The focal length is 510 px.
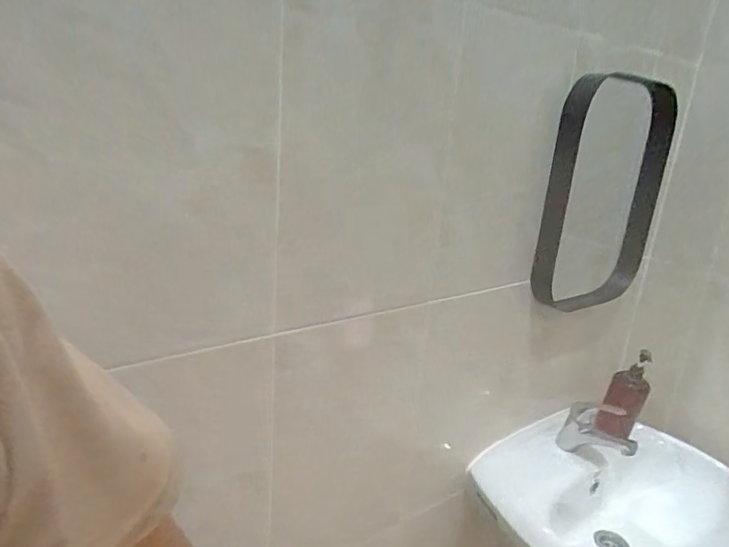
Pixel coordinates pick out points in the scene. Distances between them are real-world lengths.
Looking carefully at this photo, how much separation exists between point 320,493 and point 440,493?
261 millimetres

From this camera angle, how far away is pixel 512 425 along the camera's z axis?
3.297 ft

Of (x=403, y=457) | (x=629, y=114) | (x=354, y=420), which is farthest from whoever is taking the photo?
(x=629, y=114)

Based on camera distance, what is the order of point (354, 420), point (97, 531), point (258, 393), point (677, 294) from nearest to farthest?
point (97, 531) → point (258, 393) → point (354, 420) → point (677, 294)

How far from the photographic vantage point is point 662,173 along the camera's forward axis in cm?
99.4

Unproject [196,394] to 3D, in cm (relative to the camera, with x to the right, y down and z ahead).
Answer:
(-18.8, 13.6, 57.5)

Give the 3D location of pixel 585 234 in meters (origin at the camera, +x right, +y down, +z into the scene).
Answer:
(0.575, -0.100, 1.327)

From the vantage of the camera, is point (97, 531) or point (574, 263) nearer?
point (97, 531)

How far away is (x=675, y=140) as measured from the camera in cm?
101.7

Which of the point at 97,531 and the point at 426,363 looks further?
the point at 426,363

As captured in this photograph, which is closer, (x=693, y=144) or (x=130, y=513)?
(x=130, y=513)

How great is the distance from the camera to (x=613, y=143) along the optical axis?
110.1 centimetres

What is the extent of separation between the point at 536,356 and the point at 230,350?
26.24 inches

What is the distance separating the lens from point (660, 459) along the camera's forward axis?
1.018m

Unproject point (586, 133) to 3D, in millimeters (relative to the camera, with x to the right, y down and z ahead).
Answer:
(460, -290, 1058)

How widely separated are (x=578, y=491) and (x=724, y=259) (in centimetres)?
58.7

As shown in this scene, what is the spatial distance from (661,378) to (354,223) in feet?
3.075

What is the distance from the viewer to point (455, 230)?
0.751 meters

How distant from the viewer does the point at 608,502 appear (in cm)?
103.5

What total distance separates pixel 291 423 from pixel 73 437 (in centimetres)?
47.1

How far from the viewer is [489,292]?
846 mm

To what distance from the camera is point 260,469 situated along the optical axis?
2.165 feet

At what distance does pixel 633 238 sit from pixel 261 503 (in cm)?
87.0
